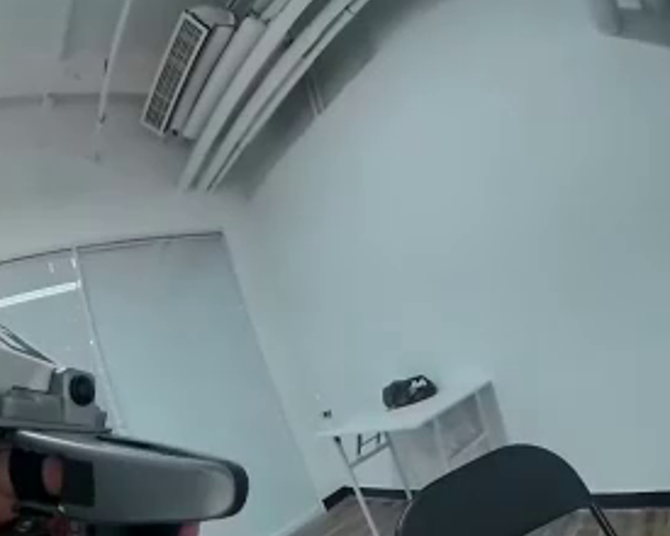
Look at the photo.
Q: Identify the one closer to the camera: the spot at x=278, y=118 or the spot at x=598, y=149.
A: the spot at x=598, y=149
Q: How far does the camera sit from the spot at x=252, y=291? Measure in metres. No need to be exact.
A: 3.2 metres
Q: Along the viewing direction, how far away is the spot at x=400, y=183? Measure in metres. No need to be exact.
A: 2.1 metres
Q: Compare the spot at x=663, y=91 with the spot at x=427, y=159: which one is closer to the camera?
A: the spot at x=663, y=91
